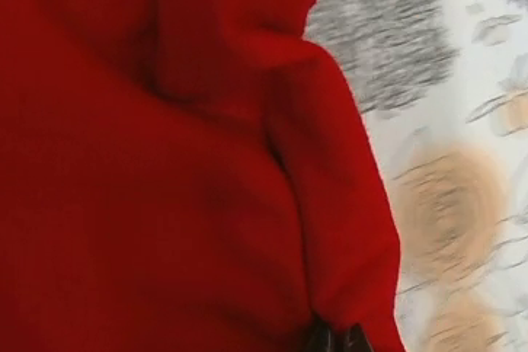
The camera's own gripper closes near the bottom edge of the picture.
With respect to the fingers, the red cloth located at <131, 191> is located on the left.
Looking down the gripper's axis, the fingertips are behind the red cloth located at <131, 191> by 0.9 cm.
